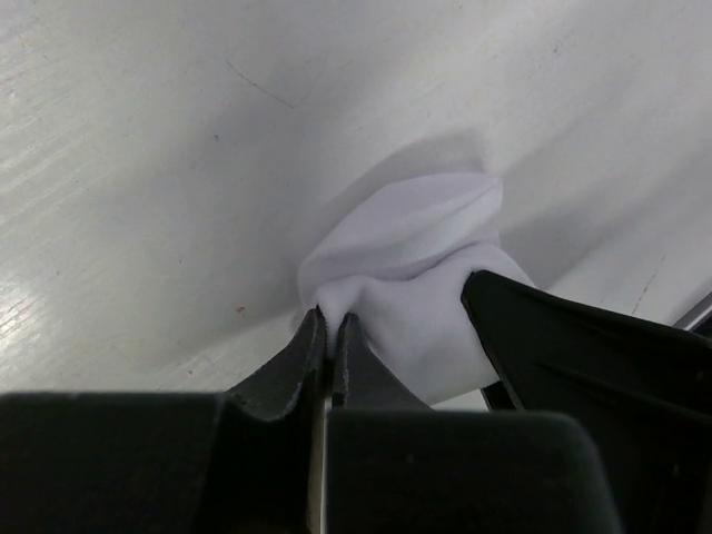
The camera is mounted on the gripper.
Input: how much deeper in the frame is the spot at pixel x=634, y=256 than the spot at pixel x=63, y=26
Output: Around 15.6 centimetres
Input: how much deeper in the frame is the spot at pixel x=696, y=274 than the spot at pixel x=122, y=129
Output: Around 19.3 centimetres
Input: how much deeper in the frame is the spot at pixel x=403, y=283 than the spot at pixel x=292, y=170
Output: Around 2.2 centimetres
